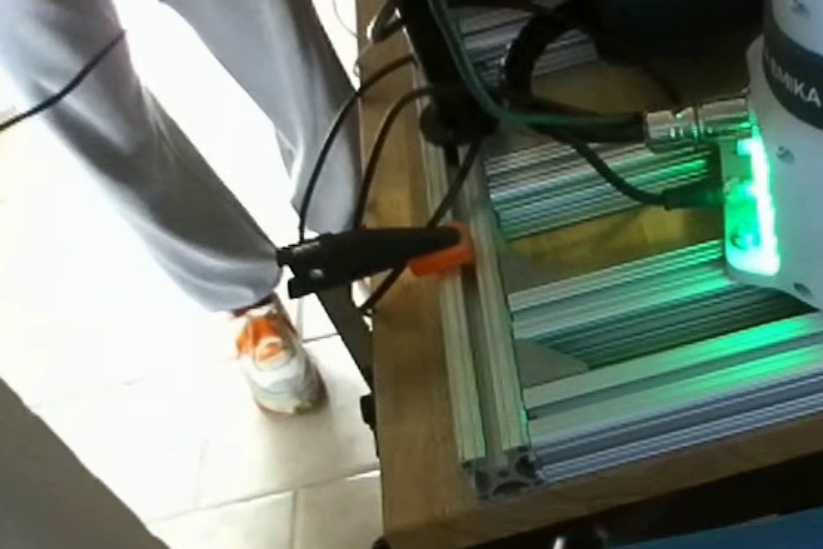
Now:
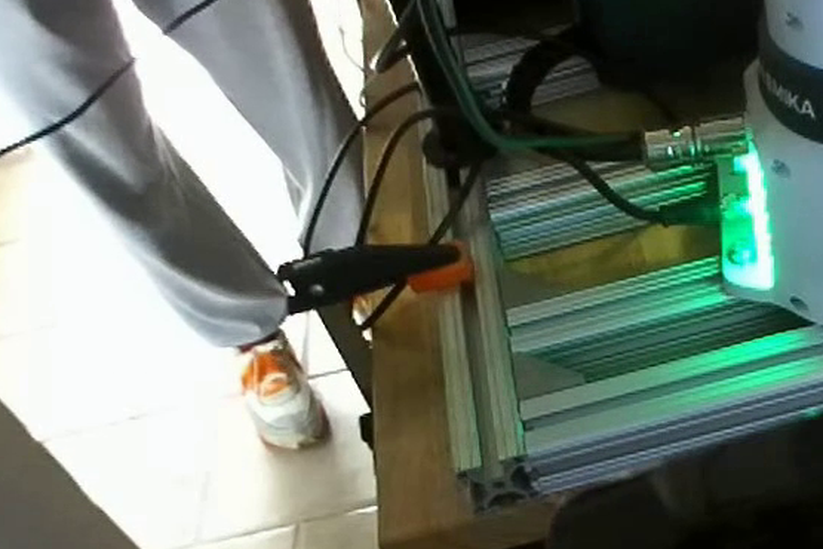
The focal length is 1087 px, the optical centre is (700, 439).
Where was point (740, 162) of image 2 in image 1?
[744, 145]
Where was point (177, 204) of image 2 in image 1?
[167, 166]
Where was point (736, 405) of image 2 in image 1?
[739, 394]
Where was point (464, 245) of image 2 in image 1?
[464, 227]
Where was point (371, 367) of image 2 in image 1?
[371, 349]
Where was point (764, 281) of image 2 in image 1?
[768, 266]
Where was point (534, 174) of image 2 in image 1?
[532, 152]
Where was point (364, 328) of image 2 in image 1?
[363, 311]
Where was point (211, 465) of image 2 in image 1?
[208, 430]
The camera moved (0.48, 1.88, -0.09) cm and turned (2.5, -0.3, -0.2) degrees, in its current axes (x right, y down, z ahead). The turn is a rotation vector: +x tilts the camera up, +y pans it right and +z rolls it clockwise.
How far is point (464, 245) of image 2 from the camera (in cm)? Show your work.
Match in image 1: (464, 227)
Lens distortion: small
Corrected for the turn = (464, 227) rotated by (-2.5, 0.3, 0.2) degrees = (472, 275)
Shift in y = 275 − 245 = 30 px
Pixels from centre = 275 − 439 = -164 px
Depth = (focal length × move down − pixels from centre × move ahead) / shift = (1087 × 1.88 − (-164) × (-0.09)) / 30 = (2043.56 − 14.76) / 30 = 2028.8 / 30 = 67.6 cm
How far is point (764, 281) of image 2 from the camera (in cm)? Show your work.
Match in image 1: (768, 266)
Lens distortion: small
Corrected for the turn = (768, 266) rotated by (-2.5, 0.3, 0.2) degrees = (774, 315)
Shift in y = 315 − 281 = 34 px
Pixels from centre = 315 − 439 = -124 px
Depth = (focal length × move down − pixels from centre × move ahead) / shift = (1087 × 1.88 − (-124) × (-0.09)) / 34 = (2043.56 − 11.16) / 34 = 2032.4 / 34 = 59.8 cm
